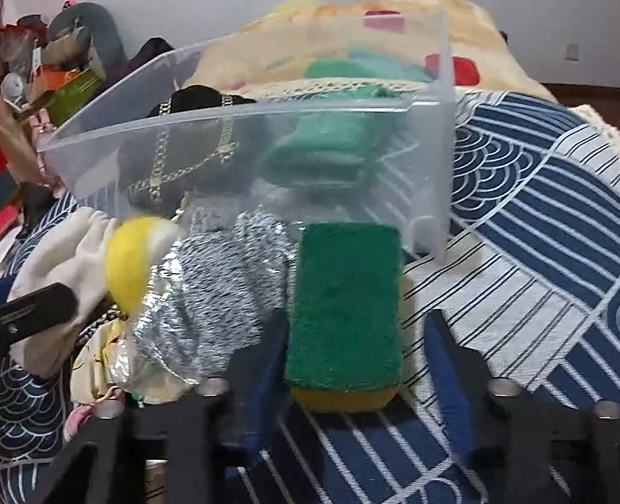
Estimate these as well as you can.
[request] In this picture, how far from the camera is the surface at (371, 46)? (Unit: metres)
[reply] Close to 0.245 m.
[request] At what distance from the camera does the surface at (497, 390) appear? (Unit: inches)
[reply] It's 2.8 in away.
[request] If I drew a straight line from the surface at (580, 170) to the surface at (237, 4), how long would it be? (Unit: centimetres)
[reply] My estimate is 162.8 cm.
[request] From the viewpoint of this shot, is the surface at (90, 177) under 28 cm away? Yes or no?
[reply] yes
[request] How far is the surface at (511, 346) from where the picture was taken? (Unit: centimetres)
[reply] I'd say 11.4 cm.
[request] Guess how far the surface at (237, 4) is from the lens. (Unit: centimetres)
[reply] Somewhere near 130.2 cm.
